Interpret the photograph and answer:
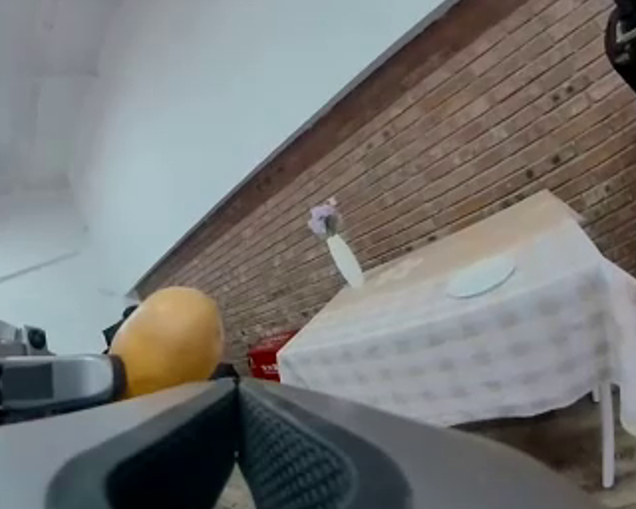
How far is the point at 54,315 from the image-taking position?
236.8 cm

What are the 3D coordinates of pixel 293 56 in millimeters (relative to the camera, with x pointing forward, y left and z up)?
(1151, 69, 851)

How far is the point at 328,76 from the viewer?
3.704 ft

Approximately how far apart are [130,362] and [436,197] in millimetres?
1294

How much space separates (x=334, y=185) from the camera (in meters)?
1.449

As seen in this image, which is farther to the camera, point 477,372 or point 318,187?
point 318,187

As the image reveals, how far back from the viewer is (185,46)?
4.471 ft

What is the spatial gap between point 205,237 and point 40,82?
6.542 feet

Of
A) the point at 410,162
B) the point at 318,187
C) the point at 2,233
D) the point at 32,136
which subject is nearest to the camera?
the point at 410,162

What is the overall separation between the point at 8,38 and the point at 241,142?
1.965 metres

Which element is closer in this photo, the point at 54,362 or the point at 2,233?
the point at 54,362

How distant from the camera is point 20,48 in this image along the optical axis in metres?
1.190

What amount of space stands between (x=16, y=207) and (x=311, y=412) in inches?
161.63

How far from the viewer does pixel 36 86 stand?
1.554 meters

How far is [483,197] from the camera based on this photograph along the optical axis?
45.65 inches

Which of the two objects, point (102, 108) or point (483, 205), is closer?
point (483, 205)

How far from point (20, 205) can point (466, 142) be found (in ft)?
13.647

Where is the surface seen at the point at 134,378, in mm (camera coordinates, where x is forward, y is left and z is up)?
(137, 96, -70)

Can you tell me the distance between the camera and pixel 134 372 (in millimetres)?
137

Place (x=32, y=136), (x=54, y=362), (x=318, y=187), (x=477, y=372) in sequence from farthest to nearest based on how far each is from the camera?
(x=32, y=136)
(x=318, y=187)
(x=477, y=372)
(x=54, y=362)

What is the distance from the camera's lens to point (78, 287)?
2658mm

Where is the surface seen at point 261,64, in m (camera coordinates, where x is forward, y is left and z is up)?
(1.227, 0.224, 0.883)

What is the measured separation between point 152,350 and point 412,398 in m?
0.703
